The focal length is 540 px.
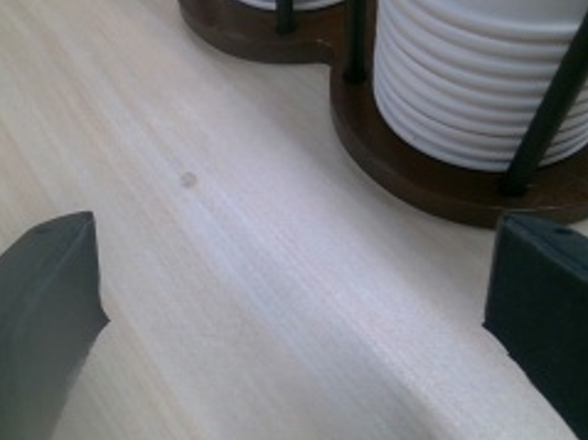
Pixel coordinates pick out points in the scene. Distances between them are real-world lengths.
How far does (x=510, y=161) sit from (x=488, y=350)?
54mm

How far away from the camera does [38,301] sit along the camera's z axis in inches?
2.74

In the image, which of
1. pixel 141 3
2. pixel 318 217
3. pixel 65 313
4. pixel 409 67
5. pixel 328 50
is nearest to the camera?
pixel 65 313

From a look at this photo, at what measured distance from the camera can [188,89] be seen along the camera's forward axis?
20.9 cm

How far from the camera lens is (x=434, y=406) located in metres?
0.14

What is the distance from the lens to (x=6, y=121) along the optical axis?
0.678 feet

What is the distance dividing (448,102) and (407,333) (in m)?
0.07

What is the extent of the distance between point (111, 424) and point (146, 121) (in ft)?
0.36

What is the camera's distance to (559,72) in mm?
124

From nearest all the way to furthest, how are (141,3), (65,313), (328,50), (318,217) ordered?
(65,313) < (318,217) < (328,50) < (141,3)

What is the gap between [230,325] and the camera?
6.17 inches

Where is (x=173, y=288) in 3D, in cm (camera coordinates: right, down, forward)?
(-3.8, 2.1, 16.4)

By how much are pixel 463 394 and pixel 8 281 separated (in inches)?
4.58

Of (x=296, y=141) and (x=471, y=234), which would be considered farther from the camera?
(x=296, y=141)

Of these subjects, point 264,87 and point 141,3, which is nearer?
point 264,87

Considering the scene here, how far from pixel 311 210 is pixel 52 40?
0.15 meters

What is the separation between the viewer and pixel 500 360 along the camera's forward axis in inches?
5.82

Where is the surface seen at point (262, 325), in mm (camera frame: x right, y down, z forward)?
(-10, 31, 156)

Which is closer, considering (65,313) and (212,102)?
(65,313)

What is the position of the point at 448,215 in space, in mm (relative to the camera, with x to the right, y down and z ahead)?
(46, -2, 167)

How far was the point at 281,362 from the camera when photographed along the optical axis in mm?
150

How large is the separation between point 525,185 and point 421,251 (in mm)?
34

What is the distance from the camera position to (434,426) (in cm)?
14.0
